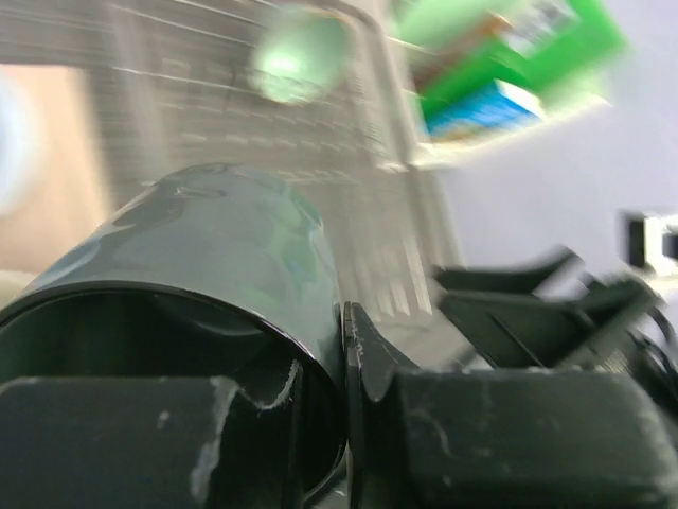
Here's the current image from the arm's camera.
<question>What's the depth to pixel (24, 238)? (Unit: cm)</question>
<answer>Depth: 30.9 cm.</answer>
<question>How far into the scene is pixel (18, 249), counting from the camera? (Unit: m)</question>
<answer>Pixel (18, 249) sits about 0.305 m away.</answer>
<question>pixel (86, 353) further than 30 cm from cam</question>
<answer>no</answer>
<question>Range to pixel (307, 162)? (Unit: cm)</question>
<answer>About 54.4 cm from the camera.</answer>
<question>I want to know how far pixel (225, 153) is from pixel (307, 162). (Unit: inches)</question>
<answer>Somewhere around 4.8 in.</answer>
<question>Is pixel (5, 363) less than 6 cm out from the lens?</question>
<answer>no</answer>
